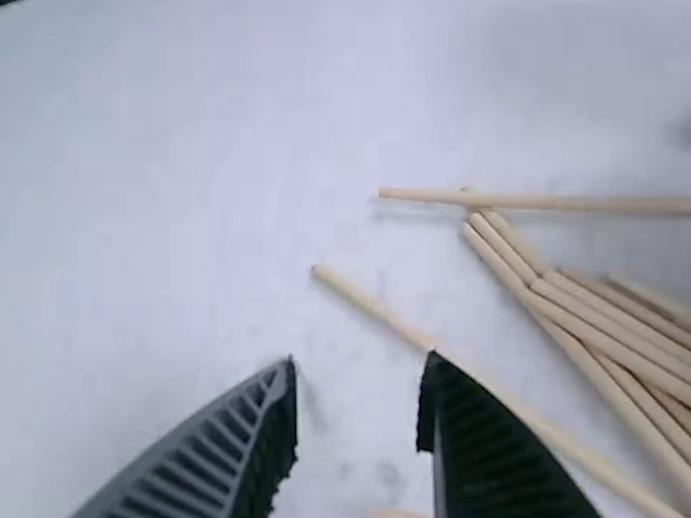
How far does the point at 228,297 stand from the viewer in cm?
28.2

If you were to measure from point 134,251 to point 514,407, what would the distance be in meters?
0.193

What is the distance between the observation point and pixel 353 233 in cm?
27.9

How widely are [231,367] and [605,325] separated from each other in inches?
5.55

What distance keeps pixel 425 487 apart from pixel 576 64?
0.192 meters

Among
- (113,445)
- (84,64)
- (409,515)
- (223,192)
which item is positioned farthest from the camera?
(84,64)

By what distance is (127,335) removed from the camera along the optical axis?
11.38 inches

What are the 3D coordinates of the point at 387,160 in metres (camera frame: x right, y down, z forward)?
(0.019, -0.045, 0.294)

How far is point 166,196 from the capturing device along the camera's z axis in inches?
12.86

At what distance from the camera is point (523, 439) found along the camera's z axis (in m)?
0.106

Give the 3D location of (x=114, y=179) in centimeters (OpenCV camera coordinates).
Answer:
(-12.4, -4.3, 34.7)

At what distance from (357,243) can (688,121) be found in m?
0.138

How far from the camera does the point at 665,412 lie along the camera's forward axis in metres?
0.203

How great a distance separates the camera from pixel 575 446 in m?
0.208

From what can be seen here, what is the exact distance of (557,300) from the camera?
229 millimetres

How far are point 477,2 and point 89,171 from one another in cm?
22.3

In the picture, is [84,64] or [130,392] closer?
[130,392]

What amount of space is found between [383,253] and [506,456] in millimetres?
169

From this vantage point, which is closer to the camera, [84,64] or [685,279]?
[685,279]

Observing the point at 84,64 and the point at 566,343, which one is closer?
the point at 566,343

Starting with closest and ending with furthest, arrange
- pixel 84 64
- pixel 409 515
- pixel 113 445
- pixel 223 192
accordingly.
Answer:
pixel 409 515, pixel 113 445, pixel 223 192, pixel 84 64

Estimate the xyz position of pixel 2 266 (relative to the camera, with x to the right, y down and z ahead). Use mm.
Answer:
(-180, 4, 338)

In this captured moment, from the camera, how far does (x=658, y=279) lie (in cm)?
22.8
